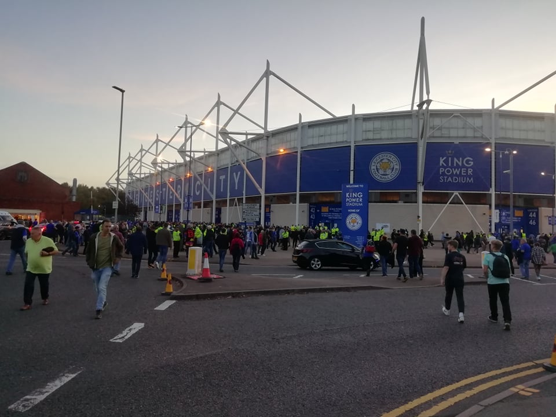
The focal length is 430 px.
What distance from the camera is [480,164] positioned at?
4153 centimetres

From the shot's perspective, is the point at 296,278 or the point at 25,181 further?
the point at 25,181

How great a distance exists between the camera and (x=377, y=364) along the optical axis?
5844mm

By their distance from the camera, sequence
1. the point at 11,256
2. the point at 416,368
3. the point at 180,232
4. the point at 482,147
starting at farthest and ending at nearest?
the point at 482,147 > the point at 180,232 > the point at 11,256 > the point at 416,368

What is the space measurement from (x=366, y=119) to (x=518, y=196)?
16904mm

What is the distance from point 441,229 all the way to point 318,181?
13.5m

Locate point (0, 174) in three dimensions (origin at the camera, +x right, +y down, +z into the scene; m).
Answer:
(-40.91, -4.99, 63.09)

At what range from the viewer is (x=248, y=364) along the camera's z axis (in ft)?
18.6

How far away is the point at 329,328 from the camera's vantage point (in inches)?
310

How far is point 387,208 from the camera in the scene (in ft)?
142

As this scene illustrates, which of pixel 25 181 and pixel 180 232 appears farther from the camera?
pixel 25 181

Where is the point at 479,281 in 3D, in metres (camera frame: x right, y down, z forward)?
(7.16, 2.61, 15.23)

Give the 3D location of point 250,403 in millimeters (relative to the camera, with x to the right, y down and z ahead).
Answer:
(-284, 2014, 4414)

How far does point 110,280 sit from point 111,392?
30.8ft

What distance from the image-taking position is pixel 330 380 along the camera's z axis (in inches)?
203

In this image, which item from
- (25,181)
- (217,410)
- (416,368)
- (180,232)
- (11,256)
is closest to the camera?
(217,410)

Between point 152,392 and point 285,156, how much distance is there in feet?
153

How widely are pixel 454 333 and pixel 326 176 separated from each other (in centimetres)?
3886

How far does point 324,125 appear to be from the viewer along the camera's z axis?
48125 mm

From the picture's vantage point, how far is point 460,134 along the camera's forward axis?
42594mm

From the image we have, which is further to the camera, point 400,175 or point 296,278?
point 400,175

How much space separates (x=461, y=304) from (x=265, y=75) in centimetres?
3880

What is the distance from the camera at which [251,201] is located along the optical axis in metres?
57.5
